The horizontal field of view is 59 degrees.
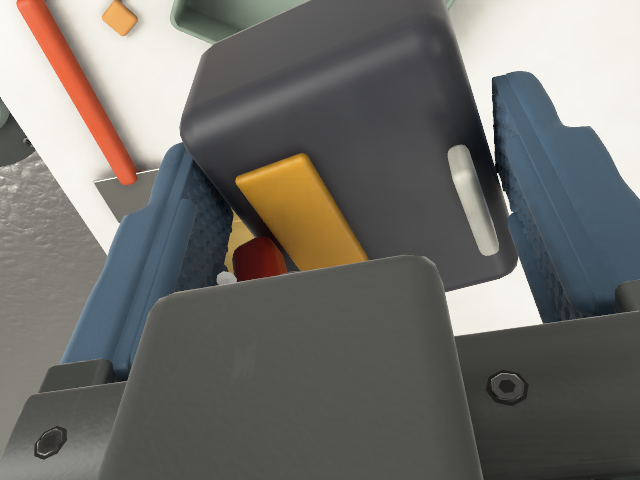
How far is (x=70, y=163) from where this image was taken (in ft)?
1.79

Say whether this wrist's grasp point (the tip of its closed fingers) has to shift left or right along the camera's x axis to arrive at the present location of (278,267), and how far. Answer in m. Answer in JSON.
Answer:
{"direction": "left", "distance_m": 0.019}

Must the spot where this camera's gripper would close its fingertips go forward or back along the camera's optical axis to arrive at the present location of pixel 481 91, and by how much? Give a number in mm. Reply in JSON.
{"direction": "forward", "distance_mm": 326}

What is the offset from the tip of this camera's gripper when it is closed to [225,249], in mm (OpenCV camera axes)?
(-35, 27, 0)

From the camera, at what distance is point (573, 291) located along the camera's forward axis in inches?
3.48

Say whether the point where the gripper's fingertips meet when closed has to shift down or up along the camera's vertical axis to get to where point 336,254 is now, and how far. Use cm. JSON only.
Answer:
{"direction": "down", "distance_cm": 2.9}

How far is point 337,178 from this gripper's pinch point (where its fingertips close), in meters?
0.02

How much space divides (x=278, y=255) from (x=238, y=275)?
0.01m

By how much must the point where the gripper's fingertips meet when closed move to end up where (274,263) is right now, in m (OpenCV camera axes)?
(-0.020, 0.031, -0.008)

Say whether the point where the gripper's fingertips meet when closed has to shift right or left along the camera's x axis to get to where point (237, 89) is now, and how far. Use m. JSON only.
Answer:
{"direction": "left", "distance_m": 0.028}

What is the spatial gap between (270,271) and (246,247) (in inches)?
0.52

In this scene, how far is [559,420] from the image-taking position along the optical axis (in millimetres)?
62

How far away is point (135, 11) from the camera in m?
0.45

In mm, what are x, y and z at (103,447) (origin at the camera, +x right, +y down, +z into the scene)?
(-29, 27, 74)

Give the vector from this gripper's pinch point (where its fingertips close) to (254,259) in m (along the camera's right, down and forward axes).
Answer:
(-0.026, 0.030, -0.007)

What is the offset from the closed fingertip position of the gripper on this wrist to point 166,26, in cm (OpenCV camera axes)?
(-13.2, -14.8, 29.7)

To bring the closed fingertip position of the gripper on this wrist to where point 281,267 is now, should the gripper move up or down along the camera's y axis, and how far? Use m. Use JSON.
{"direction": "down", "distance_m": 0.032}

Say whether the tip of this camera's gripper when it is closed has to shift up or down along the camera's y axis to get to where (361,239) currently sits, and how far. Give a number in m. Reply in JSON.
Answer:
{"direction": "down", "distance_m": 0.024}

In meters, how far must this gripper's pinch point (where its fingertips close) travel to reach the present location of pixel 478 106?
0.37
